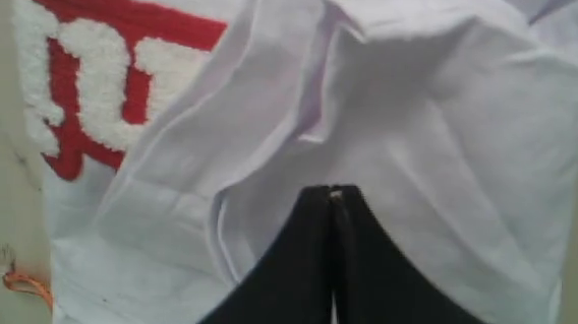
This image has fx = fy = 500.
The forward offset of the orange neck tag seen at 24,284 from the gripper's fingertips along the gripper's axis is 0.137 metres.
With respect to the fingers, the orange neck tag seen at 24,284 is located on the left.
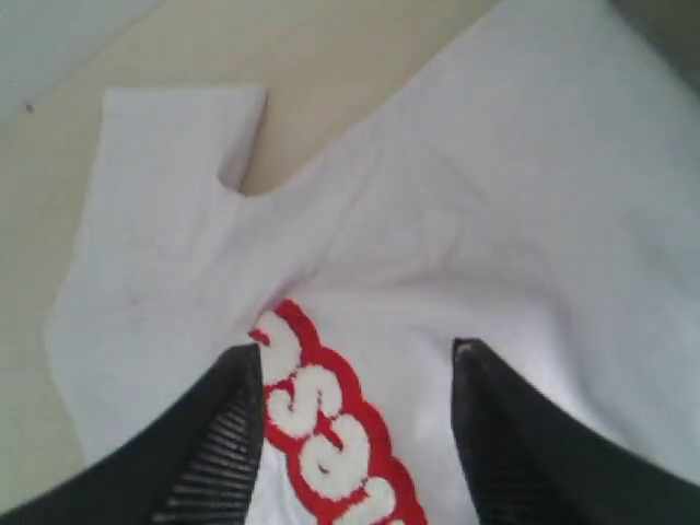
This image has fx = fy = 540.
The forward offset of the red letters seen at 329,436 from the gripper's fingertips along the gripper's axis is 0.132 metres.
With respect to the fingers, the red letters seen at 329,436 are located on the left.
